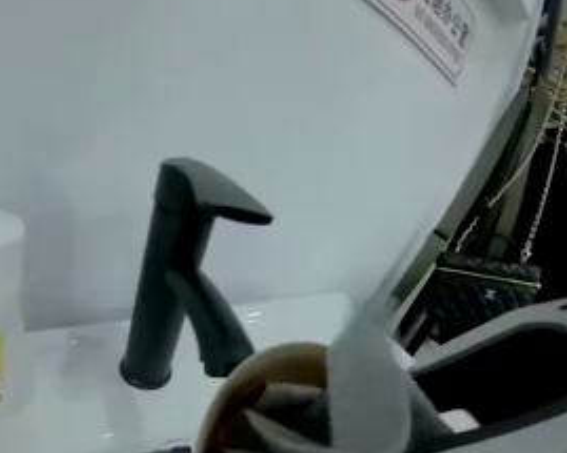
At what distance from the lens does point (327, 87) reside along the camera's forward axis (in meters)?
0.35

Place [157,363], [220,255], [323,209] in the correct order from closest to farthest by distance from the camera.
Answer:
[157,363]
[220,255]
[323,209]

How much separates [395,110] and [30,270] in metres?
0.46

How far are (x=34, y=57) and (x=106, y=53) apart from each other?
0.169 feet

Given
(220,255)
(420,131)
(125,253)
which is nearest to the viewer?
(125,253)

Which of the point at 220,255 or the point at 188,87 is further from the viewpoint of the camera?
the point at 220,255

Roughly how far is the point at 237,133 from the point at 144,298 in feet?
0.59

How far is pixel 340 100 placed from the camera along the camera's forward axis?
36.7 centimetres

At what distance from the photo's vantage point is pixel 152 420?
0.20 metres

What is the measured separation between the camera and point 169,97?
9.75 inches

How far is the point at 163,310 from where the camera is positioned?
0.636 feet

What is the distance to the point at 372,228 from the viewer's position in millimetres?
512

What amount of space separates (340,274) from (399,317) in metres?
0.21

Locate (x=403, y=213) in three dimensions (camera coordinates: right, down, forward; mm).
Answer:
(202, -25, 552)

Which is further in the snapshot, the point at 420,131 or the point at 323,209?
the point at 420,131

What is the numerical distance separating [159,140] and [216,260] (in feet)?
0.47

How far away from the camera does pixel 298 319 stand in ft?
1.34

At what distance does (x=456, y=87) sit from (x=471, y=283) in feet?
1.06

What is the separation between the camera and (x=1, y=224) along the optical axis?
11.8cm

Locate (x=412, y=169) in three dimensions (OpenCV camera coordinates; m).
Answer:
(0.201, -0.091, 0.514)

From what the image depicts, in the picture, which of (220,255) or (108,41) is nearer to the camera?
(108,41)

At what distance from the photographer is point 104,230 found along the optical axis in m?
0.25

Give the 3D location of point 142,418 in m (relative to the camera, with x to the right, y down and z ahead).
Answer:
(-0.103, 0.145, 0.194)
